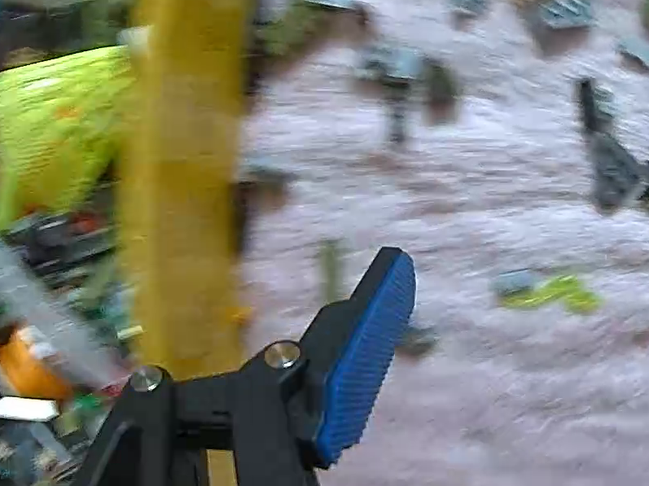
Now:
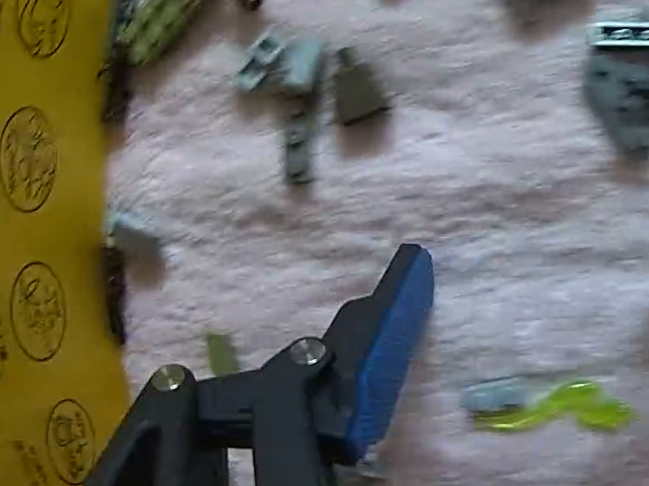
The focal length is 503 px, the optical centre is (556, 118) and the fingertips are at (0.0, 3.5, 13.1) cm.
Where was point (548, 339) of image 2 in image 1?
[551, 246]
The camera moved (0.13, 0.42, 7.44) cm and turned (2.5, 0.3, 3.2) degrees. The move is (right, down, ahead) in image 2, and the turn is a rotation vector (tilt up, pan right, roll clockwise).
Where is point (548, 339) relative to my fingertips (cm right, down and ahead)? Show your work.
In image 1: (551, 246)
Lens distortion: too large to triangulate
Estimated depth ≈ 11.3 cm
Right of the camera ≈ -0.2 cm
Down from the camera ≈ 5.3 cm
From the fingertips = (right, down, depth) - fingertips = (-0.2, 5.3, 11.3) - (0.0, 3.5, 13.1) = (-0.2, 1.8, -1.8) cm
Between the fingers? maybe
